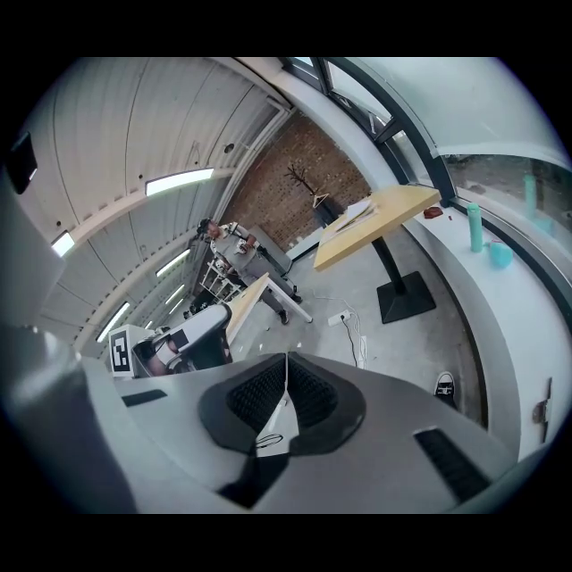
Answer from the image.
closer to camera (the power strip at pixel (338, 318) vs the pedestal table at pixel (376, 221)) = The pedestal table.
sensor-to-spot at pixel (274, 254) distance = 350 cm.
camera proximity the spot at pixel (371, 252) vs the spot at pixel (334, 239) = The spot at pixel (334, 239).
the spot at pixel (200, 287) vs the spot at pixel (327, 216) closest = The spot at pixel (327, 216).
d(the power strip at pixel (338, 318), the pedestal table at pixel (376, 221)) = 98 cm.
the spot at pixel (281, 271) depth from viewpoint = 363 cm.
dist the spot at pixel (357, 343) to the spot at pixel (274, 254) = 300 cm.
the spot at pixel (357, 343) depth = 93 cm.
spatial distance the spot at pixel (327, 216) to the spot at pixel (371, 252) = 144 cm.
